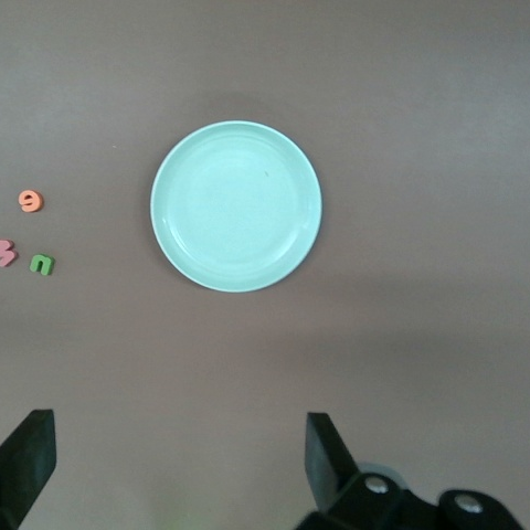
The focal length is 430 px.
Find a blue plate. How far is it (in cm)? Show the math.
Location: (237, 204)
Edge pixels: (150, 207), (320, 207)
Size in pixels = 320 - 150 = 170 px
Actual size ≈ 19.9 cm
Distance = focal length × actual size / size in pixels = 430 × 19.9 / 170 = 50.3 cm
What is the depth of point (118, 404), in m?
0.580
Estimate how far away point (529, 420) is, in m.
0.571
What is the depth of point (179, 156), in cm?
49.3
